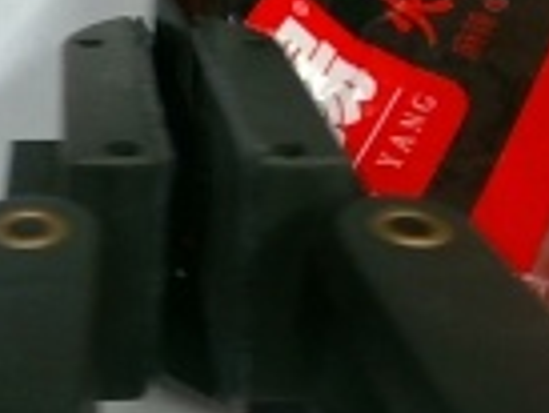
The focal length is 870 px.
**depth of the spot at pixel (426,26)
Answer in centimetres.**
Roughly 10.9 cm from the viewpoint.

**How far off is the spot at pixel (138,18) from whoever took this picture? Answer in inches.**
Estimated at 4.6 in.

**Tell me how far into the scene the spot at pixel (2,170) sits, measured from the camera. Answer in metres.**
0.110 m.

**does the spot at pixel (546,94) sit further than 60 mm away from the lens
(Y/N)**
Y

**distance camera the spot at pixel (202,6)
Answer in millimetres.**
Maybe 104 mm.

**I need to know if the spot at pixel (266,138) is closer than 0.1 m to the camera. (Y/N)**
Y

